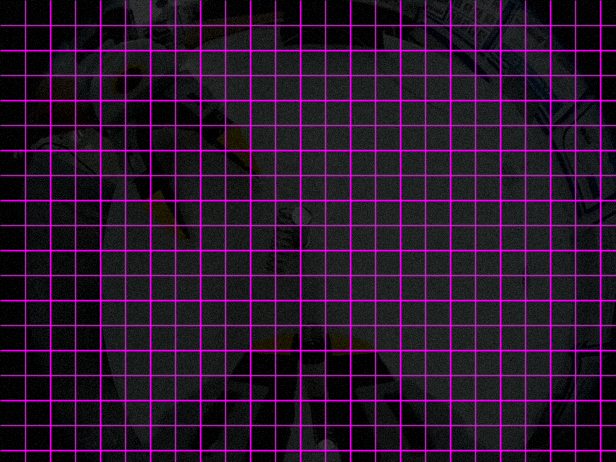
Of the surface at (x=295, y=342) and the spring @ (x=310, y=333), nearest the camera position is the surface at (x=295, y=342).
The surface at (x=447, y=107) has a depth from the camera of twenty-five centimetres.
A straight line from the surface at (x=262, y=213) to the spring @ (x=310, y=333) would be eleven centimetres long.
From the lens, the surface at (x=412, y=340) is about fifteen centimetres away.
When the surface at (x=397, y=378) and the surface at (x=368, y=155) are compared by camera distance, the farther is the surface at (x=368, y=155).
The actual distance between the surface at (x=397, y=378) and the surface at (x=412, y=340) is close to four centimetres.
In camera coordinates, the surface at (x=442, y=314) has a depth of sixteen centimetres.
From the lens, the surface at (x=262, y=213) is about seventeen centimetres away.
